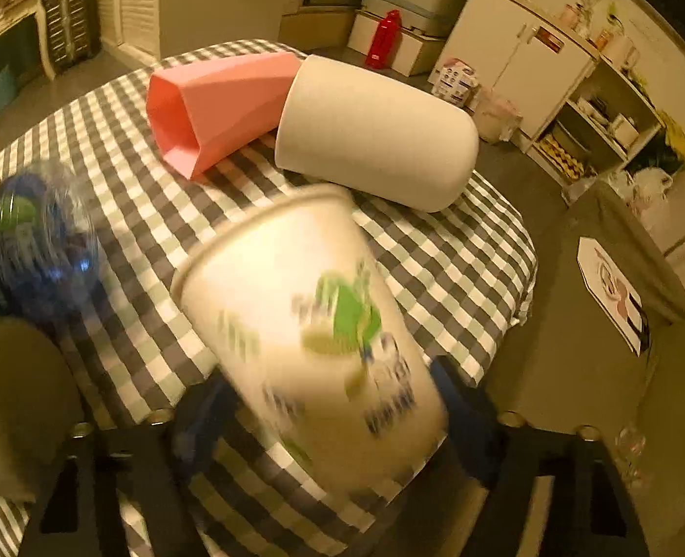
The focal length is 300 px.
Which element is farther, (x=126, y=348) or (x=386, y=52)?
(x=386, y=52)

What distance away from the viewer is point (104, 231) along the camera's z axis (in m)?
0.127

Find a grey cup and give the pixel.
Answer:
(0, 408)

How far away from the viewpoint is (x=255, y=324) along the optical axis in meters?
0.076

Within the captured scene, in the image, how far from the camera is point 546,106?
1120 millimetres

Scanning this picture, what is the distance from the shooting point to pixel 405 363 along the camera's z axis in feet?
0.291

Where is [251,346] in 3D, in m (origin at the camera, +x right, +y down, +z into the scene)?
(-0.024, 0.018, 0.076)

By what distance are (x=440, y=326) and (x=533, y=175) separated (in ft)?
5.286

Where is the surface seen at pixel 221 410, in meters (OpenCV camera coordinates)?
(-0.039, 0.042, 0.084)

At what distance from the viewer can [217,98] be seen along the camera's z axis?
0.123 metres

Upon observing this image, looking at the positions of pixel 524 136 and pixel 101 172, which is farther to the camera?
pixel 524 136

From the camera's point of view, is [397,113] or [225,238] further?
[397,113]

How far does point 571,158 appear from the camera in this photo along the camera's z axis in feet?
4.072

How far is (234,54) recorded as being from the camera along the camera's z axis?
24.0cm

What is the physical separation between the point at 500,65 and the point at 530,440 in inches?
69.93

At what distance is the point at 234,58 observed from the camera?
5.33 inches

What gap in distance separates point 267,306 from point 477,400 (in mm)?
69

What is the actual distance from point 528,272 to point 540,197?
139.0 centimetres
